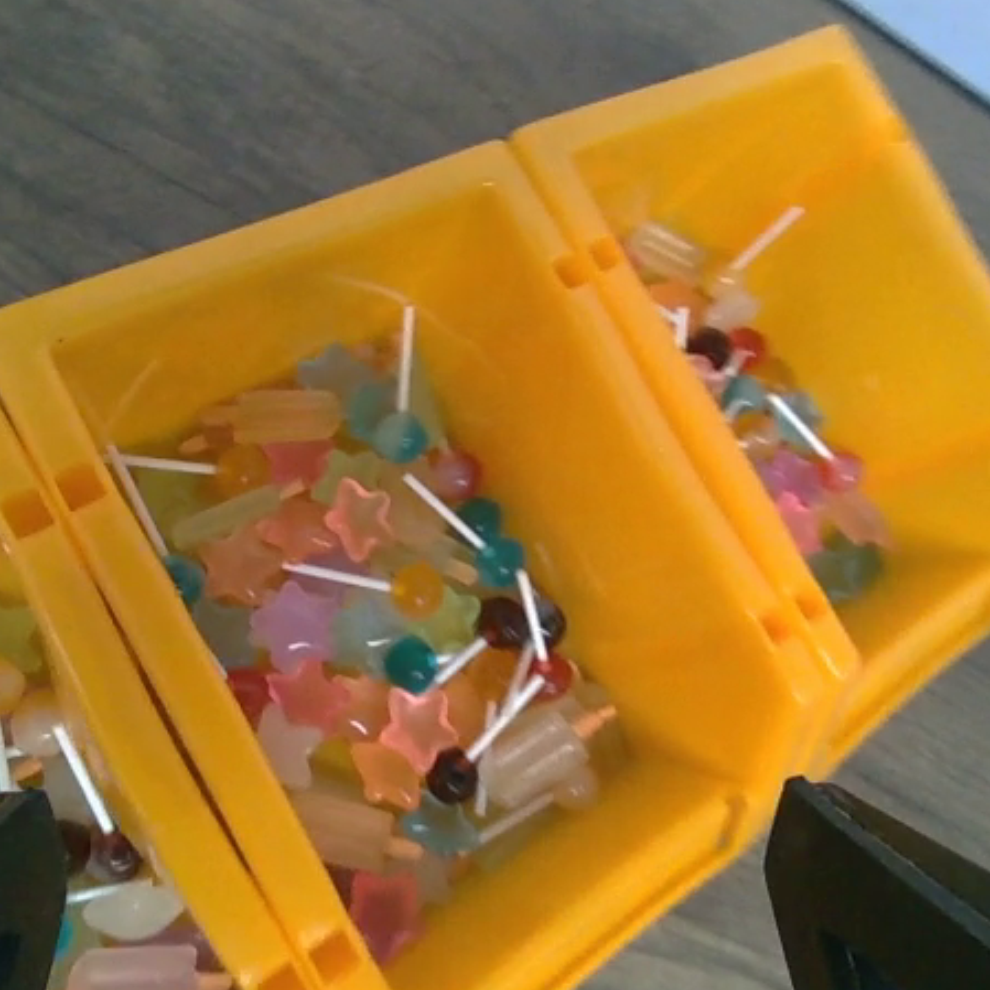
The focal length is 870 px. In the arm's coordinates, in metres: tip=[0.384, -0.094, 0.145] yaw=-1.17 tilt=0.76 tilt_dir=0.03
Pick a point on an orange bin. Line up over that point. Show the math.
Orange bin: at (885, 311)
Going straight down, the gripper lands at: (314, 810)
Offset right in the image ≈ 0.175 m
Offset up in the image ≈ 0.133 m
Image right, in the arm's axes = (cos(yaw), sin(yaw)) = (cos(-1.17), sin(-1.17)) = (0.390, -0.921)
Image up, in the arm's axes = (-sin(yaw), cos(yaw)) = (0.921, 0.390)
Move = offset right × image right + offset up × image up = 0.175 × (0.390, -0.921) + 0.133 × (0.921, 0.390) = (0.191, -0.109) m
Goal = tip + move = (0.384, -0.094) + (0.191, -0.109) = (0.575, -0.203) m
Length of the move = √(0.191² + (-0.109)²) = 0.220 m
Lined up to begin with (within 0.02 m)? 0.220 ≥ 0.02, so no
